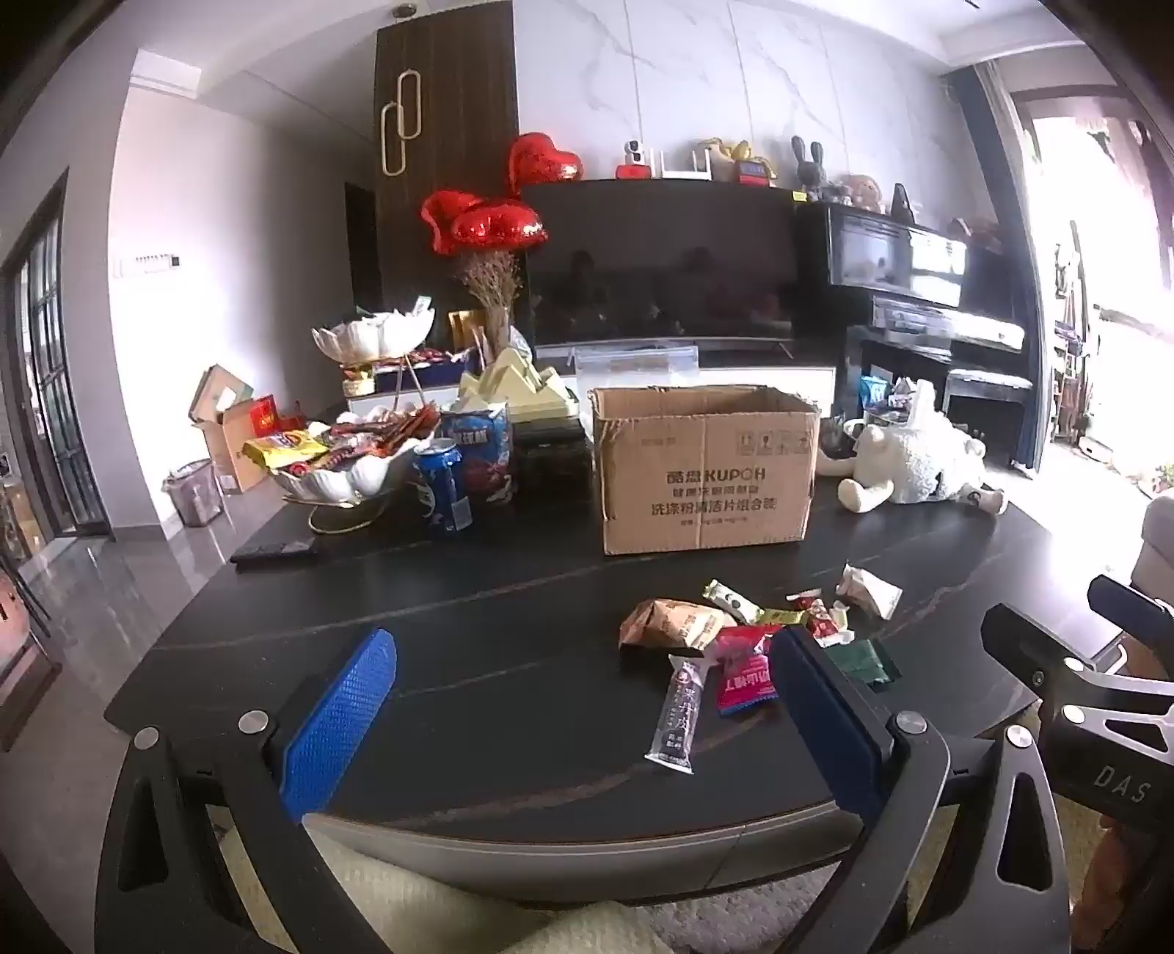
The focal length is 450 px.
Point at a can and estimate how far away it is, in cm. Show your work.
Pixel: (442, 488)
Edge pixels: (418, 491), (463, 483)
Size in the image = sqrt((463 - 418)^2 + (491 - 483)^2) = 46 px
Physical size ≈ 5.5 cm
Distance from the camera = focal length * physical size / size in the image = 450 * 5.5 / 46 = 53.8 cm
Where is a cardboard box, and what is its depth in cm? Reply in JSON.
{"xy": [695, 468], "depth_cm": 43.0}
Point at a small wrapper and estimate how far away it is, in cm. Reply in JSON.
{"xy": [862, 588], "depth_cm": 35.7}
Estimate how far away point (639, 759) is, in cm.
26.3
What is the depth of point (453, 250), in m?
1.539
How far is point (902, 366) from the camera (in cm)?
163.4
